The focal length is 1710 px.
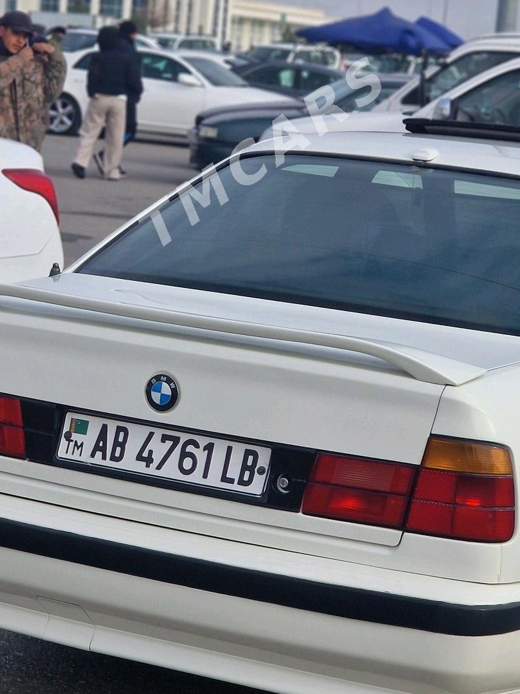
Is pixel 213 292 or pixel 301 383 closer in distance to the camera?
pixel 301 383

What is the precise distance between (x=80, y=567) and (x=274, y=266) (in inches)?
38.1

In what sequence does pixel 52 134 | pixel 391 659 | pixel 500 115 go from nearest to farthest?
pixel 391 659, pixel 500 115, pixel 52 134

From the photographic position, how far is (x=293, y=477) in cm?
354

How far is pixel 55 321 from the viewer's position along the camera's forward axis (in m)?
3.82

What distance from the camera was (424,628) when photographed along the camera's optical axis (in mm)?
3414

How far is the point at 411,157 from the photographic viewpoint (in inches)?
180

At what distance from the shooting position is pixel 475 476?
3.41 meters

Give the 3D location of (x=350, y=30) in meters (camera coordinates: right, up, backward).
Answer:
(1.59, 5.58, -29.91)

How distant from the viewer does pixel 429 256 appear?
4.19 m

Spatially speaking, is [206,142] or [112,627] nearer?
[112,627]

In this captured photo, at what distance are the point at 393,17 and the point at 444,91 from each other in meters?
16.0

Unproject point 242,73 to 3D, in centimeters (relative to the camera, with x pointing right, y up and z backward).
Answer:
(-31, 478, -2974)

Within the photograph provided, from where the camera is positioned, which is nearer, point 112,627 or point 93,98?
point 112,627

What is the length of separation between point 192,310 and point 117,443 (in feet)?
1.29

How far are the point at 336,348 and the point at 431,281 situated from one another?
2.17 feet

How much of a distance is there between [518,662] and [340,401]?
2.13ft

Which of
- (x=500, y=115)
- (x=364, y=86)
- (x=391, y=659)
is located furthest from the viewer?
(x=364, y=86)

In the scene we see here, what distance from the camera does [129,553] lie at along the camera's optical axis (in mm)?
3651

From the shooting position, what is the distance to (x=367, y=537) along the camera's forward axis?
11.5 feet

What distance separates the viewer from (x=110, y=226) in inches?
611

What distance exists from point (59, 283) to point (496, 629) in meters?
1.49

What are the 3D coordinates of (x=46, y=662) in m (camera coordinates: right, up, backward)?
(-0.55, -0.82, -4.49)
